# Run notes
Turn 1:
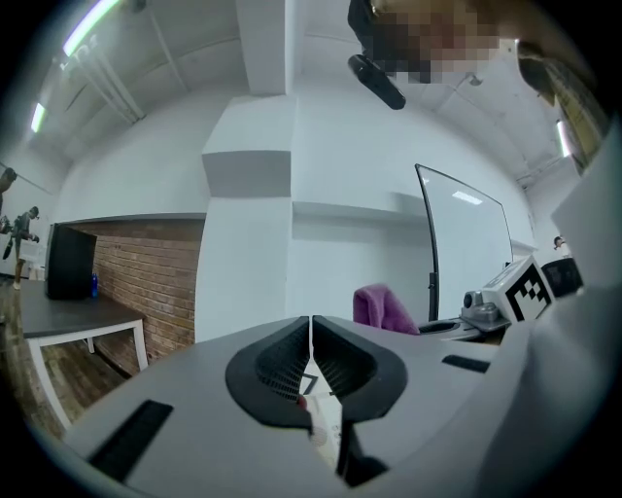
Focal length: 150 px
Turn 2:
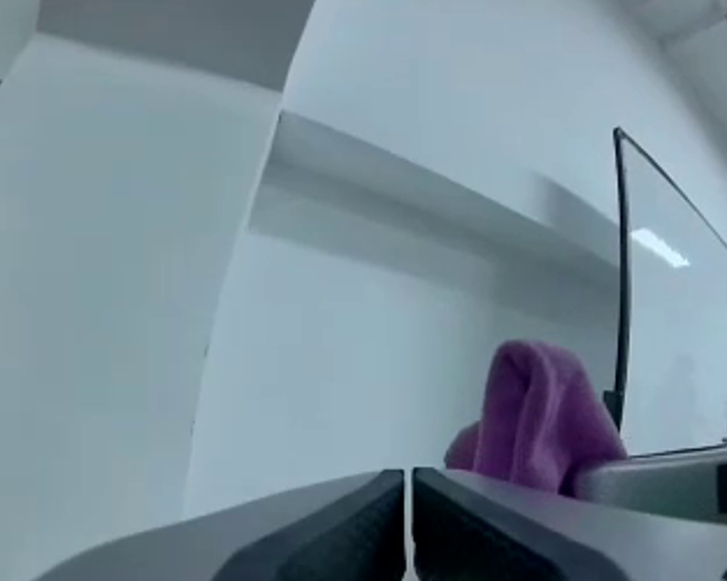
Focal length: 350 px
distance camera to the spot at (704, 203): 1227 millimeters.
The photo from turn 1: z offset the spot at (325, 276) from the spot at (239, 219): 166 millimeters.
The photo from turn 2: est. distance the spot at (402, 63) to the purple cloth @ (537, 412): 683 millimeters.
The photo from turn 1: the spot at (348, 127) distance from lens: 846 millimeters.
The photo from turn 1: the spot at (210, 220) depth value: 606 millimeters.
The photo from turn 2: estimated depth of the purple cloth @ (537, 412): 123 millimeters.
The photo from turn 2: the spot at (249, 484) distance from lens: 563 millimeters.
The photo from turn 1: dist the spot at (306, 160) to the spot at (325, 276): 652 millimeters.
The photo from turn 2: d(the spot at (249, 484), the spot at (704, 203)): 2124 millimeters.
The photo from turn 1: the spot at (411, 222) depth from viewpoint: 833 millimeters.
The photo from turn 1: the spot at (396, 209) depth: 728 millimeters.
